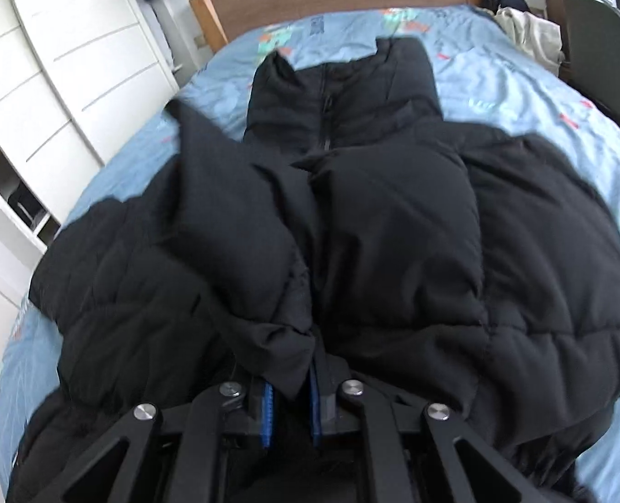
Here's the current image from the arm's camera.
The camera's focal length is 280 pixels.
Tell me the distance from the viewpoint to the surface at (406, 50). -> 26.2 centimetres
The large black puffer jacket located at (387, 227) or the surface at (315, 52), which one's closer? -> the large black puffer jacket located at (387, 227)
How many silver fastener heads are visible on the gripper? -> Four silver fastener heads are visible on the gripper.
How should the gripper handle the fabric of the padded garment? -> Grip gently and avoid snagging.
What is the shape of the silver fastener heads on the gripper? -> Round and disc-like.
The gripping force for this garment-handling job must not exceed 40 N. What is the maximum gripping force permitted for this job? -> The maximum permitted gripping force is 40 N.
